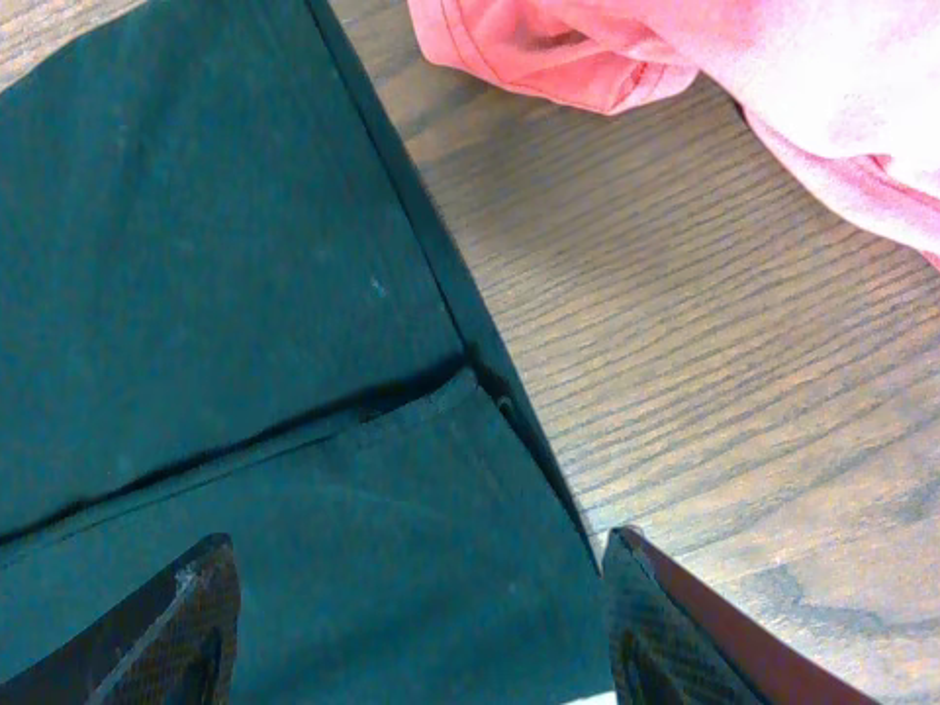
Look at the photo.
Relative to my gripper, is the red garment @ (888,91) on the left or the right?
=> right
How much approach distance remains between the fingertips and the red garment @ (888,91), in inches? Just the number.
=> 5.3
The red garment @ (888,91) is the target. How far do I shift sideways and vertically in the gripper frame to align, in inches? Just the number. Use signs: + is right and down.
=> (5.6, -2.5)
